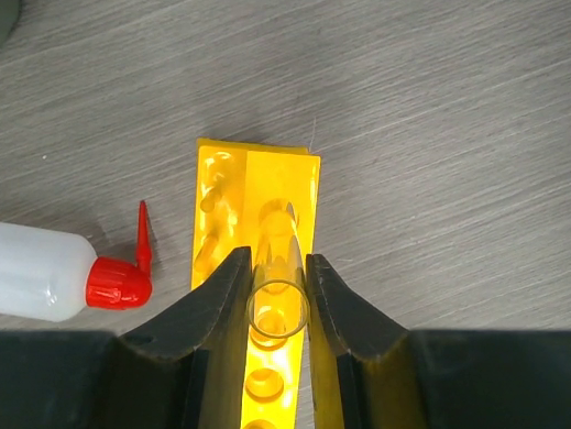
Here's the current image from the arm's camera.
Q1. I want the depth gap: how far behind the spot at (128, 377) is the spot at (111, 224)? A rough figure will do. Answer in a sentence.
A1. From the viewpoint, the spot at (111, 224) is farther than the spot at (128, 377) by approximately 27 centimetres.

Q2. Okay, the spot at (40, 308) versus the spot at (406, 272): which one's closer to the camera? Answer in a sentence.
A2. Of the spot at (40, 308) and the spot at (406, 272), the shallower in depth is the spot at (40, 308).

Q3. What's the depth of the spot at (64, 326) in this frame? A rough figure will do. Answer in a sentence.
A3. By my estimate, the spot at (64, 326) is 32 centimetres from the camera.

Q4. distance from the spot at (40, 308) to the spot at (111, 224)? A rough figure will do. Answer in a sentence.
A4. Taking depth into account, the spot at (40, 308) and the spot at (111, 224) are 7 centimetres apart.

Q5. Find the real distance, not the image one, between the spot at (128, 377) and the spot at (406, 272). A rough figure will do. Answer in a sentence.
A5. The straight-line distance between the spot at (128, 377) and the spot at (406, 272) is 31 centimetres.

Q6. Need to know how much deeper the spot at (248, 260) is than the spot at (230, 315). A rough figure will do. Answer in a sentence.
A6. The range offset of the spot at (248, 260) beyond the spot at (230, 315) is 4 centimetres.

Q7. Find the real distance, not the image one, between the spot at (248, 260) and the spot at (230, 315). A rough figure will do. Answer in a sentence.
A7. The segment joining the spot at (248, 260) and the spot at (230, 315) has a length of 4 centimetres.

